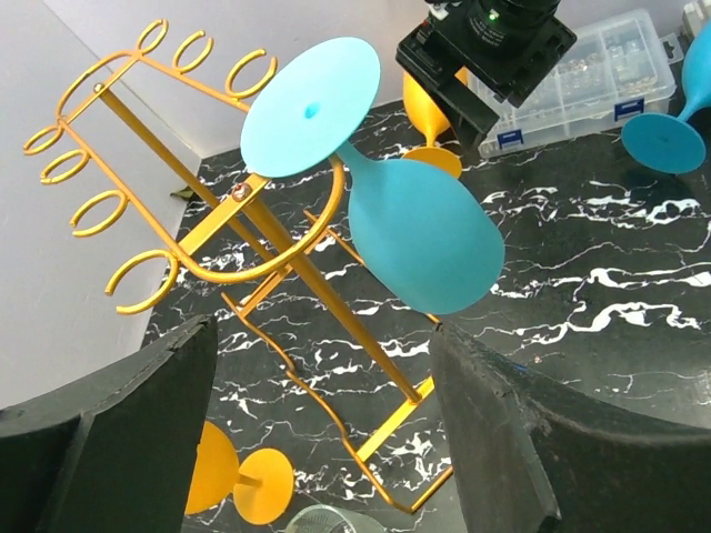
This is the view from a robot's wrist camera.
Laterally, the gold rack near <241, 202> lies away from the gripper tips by 3.6 centimetres left.
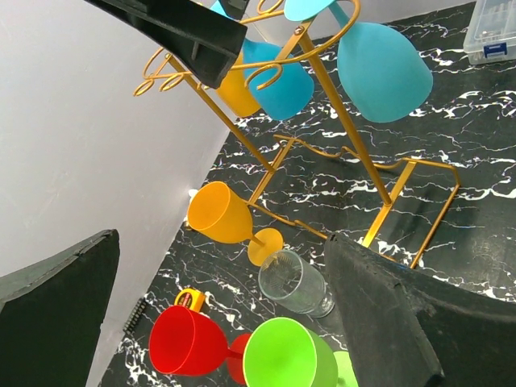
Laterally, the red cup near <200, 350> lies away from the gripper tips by 2.9 centimetres left.
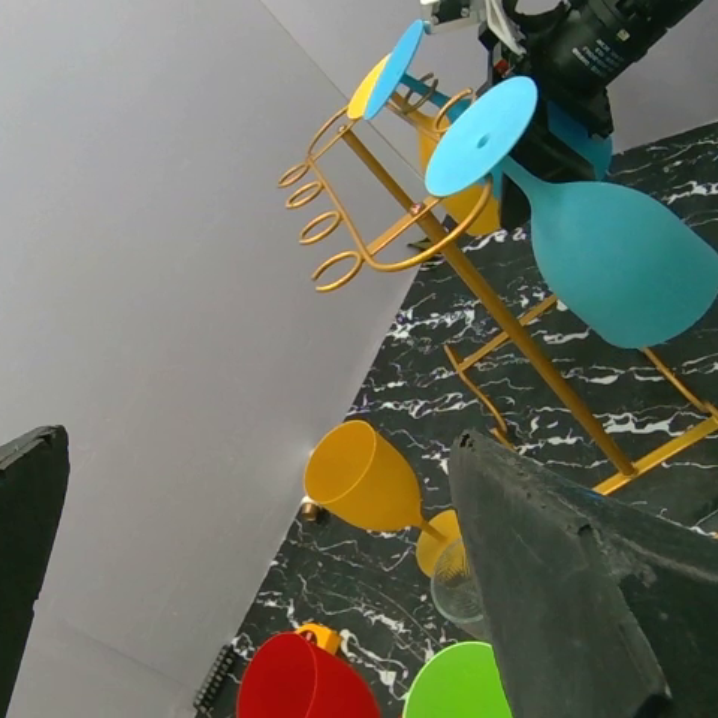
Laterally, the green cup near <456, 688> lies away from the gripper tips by 11.5 centimetres right.
